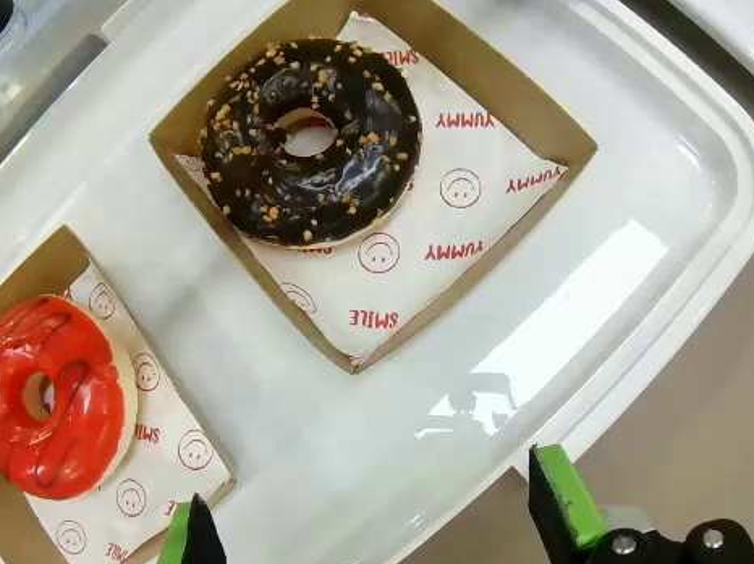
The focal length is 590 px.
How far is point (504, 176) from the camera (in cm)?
23.5
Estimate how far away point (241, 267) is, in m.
0.254
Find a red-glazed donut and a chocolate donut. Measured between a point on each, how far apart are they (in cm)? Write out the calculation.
Red-glazed donut: pixel (57, 458), depth: about 23.5 cm
Chocolate donut: pixel (287, 199), depth: about 22.3 cm
Offset in the image plane: about 14.9 cm
Depth offset = 23.5 - 22.3 = 1.2 cm
Total distance = sqrt(offset in the image plane^2 + depth offset^2) = sqrt(14.9^2 + 1.2^2) = 14.9 cm
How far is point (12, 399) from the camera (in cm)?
24.2
